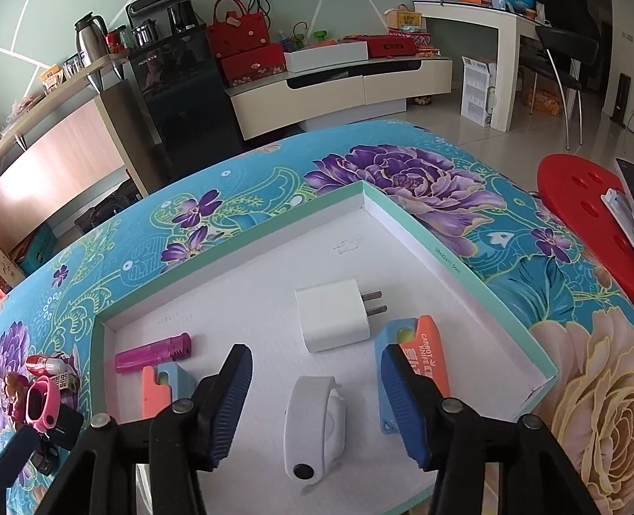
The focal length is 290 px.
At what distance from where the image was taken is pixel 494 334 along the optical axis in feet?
0.550

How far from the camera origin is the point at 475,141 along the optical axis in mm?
1237

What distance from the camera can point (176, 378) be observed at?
16.8cm

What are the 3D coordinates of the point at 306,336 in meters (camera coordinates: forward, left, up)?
(0.171, 0.006, -0.048)

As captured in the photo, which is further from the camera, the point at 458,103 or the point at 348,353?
the point at 458,103

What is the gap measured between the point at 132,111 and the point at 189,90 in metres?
0.300

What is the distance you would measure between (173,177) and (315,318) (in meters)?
1.412

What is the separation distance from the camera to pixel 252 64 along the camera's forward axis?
3.747 ft

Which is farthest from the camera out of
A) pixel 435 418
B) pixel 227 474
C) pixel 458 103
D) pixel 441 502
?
pixel 458 103

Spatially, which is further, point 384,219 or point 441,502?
point 384,219

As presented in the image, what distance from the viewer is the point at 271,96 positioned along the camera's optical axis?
3.722ft

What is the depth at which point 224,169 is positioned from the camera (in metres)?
0.376

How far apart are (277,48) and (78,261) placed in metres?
1.321

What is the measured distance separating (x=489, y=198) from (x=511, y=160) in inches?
47.89

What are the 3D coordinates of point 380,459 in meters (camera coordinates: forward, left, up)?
(0.134, -0.037, -0.116)

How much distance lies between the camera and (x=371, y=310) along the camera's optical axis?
0.192 metres

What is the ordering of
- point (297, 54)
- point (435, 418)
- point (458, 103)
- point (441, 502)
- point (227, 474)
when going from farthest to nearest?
point (458, 103) → point (297, 54) → point (227, 474) → point (435, 418) → point (441, 502)

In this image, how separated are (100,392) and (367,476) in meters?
0.211

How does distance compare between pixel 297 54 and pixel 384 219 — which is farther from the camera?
pixel 297 54

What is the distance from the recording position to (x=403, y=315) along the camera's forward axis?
0.642ft

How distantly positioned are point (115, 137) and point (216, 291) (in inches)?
33.58

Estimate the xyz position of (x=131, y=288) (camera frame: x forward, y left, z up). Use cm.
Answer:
(26.4, 20.0, -3.0)

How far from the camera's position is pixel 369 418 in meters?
0.152
